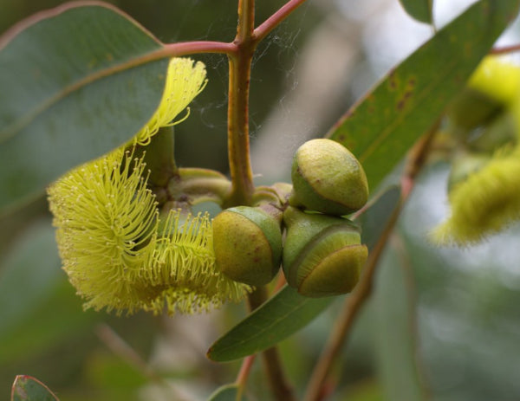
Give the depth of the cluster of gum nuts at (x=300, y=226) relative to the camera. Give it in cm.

22.1 cm.

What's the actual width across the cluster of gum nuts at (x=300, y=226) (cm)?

3.8 cm.

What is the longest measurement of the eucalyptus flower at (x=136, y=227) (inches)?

2.4 in.

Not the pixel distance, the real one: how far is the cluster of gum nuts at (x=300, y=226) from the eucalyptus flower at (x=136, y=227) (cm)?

4.2 cm.

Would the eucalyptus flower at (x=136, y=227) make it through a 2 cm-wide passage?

No.

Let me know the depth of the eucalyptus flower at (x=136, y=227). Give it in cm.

23.4 cm.

